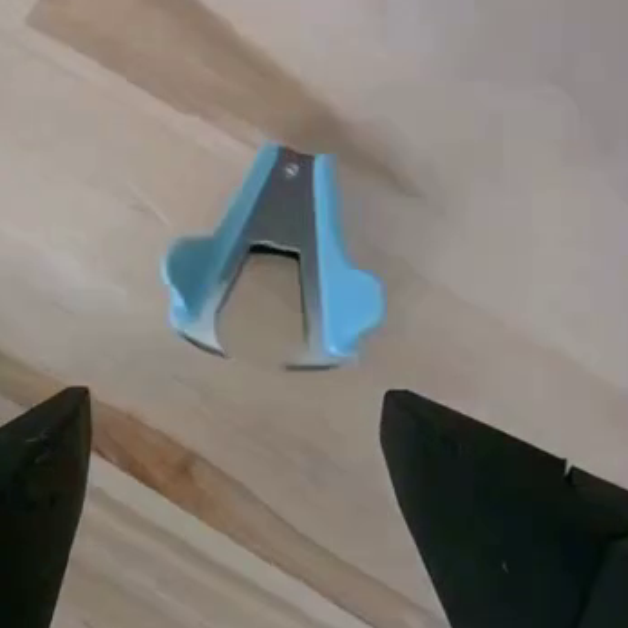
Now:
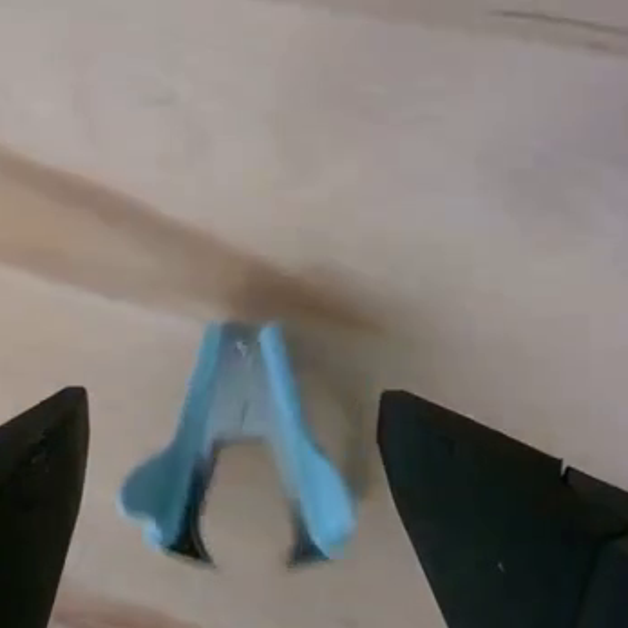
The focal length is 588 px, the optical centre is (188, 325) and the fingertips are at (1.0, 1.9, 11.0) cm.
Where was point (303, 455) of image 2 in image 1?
[332, 271]
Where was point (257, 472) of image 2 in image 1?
[283, 282]
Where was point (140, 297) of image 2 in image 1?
[198, 108]
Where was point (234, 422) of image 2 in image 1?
[272, 234]
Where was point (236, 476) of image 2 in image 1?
[262, 282]
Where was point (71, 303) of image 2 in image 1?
[129, 97]
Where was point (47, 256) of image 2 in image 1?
[114, 46]
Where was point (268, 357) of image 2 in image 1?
[317, 183]
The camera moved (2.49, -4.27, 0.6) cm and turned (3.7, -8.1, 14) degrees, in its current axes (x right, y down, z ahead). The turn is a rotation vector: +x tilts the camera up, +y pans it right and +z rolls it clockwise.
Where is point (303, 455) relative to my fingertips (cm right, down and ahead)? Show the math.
In image 1: (332, 271)
Lens distortion: small
Without the rotation = (332, 271) rotated by (-3.7, 8.1, -14) degrees = (408, 262)
Disparity in y = 262 - 455 = -193 px
Pixels from centre = 262 - 325 = -63 px
Depth = (focal length × move down - pixels from centre × move ahead) / disparity = (588 × (-4.27) - (-63) × 0.6) / (-193) = (-2510.76 - (-37.8)) / (-193) = -2472.96 / (-193) = 12.8 cm
Right of the camera = (x - centre x) × depth / focal length = (303 - 188) × 12.8 / 588 = 2.5 cm
Down from the camera = (y - centre y) × depth / focal length = (455 - 325) × 12.8 / 588 = 2.8 cm
Offset = (right, down, depth) - fingertips = (2.5, 2.8, 12.8) - (1.0, 1.9, 11.0) = (1.5, 0.9, 1.8) cm
Is that point where the fingertips would close? maybe
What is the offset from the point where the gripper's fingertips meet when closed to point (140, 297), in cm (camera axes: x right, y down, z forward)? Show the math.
In image 1: (198, 108)
Lens distortion: small
Without the rotation = (198, 108) rotated by (-3.7, 8.1, -14) degrees = (232, 143)
Disparity in y = 143 - 297 = -154 px
Pixels from centre = 143 - 325 = -182 px
Depth = (focal length × move down - pixels from centre × move ahead) / disparity = (588 × (-4.27) - (-182) × 0.6) / (-154) = (-2510.76 - (-109.2)) / (-154) = -2401.56 / (-154) = 15.6 cm
Right of the camera = (x - centre x) × depth / focal length = (140 - 188) × 15.6 / 588 = -1.3 cm
Down from the camera = (y - centre y) × depth / focal length = (297 - 325) × 15.6 / 588 = -0.7 cm
Offset = (right, down, depth) - fingertips = (-1.3, -0.7, 15.6) - (1.0, 1.9, 11.0) = (-2.3, -2.6, 4.6) cm
Is that point where the fingertips would close? no
